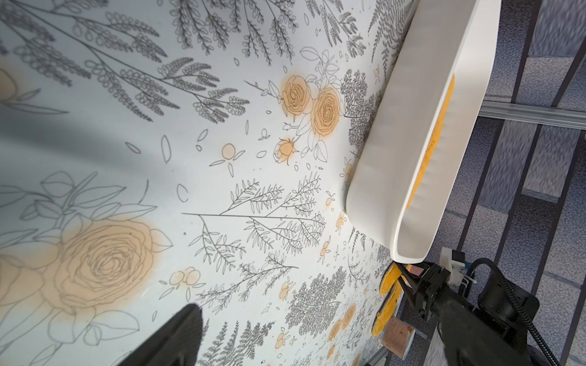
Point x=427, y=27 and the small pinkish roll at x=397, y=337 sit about 0.643 m from each other.
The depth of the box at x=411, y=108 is 0.234 m.
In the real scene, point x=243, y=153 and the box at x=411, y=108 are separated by 0.173 m, point to point.
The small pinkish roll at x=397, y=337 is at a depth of 0.607 m.
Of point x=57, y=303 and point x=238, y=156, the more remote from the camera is point x=238, y=156.
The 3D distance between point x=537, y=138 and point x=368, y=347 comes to 0.715 m.
